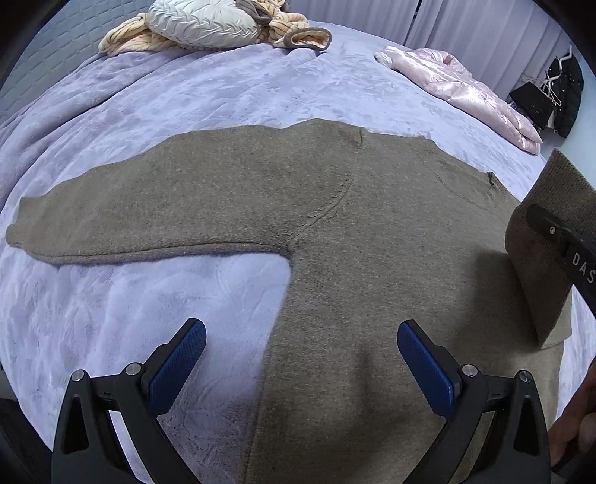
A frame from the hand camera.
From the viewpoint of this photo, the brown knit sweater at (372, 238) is 17.3 centimeters away.
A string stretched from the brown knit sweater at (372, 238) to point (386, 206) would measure 4.0 centimeters.
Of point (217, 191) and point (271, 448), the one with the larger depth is point (217, 191).
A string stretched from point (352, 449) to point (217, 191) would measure 20.4 centimeters.
